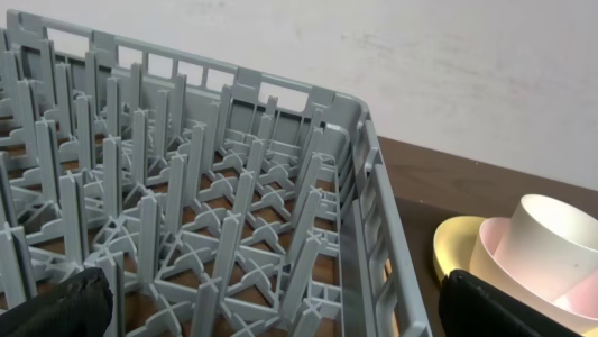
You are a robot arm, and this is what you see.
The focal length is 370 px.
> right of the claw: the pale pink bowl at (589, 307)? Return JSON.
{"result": true}
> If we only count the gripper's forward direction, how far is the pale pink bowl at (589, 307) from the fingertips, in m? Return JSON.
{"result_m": 0.153}
